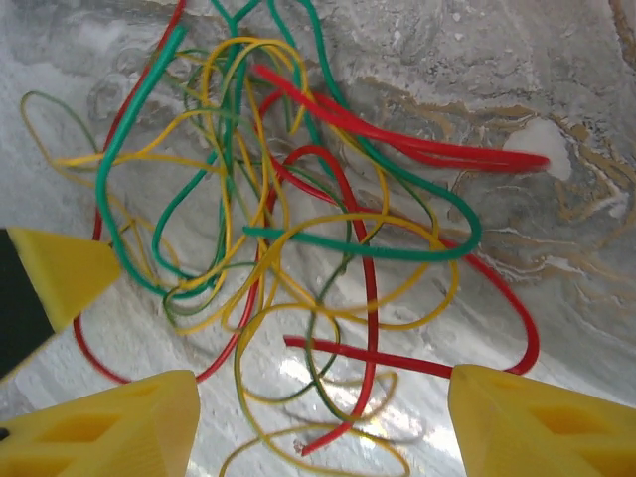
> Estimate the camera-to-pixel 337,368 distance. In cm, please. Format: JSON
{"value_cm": 15.4}
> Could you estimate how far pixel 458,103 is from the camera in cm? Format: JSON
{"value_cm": 13.3}
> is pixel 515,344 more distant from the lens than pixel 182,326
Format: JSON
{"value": false}
